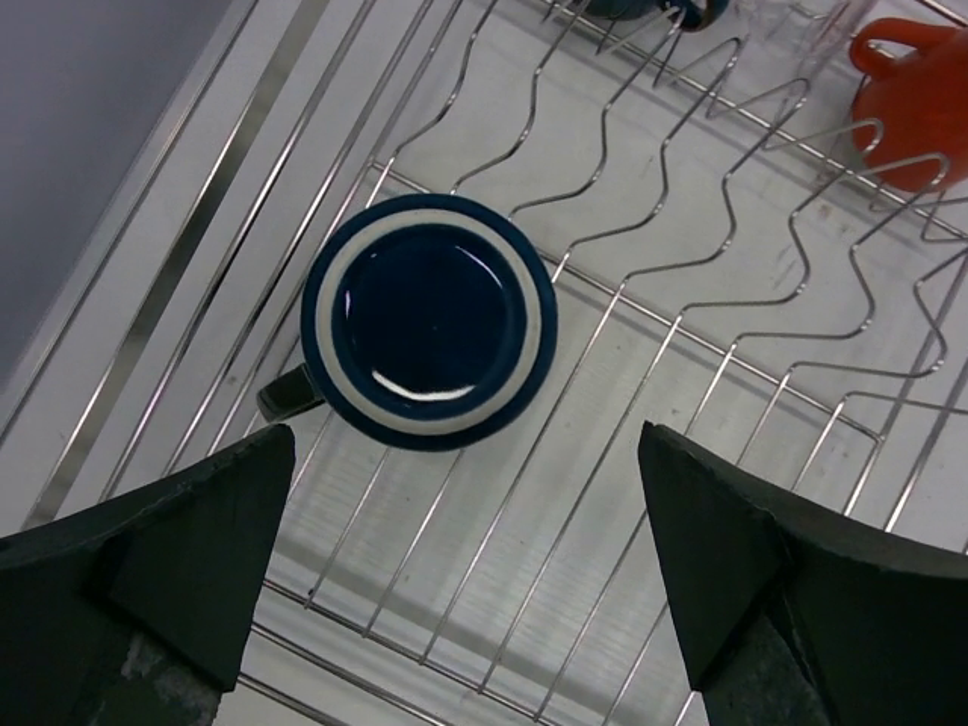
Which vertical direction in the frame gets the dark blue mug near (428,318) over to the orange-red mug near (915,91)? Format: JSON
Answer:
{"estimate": "up"}
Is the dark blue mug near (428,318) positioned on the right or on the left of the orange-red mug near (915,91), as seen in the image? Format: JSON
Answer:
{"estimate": "left"}
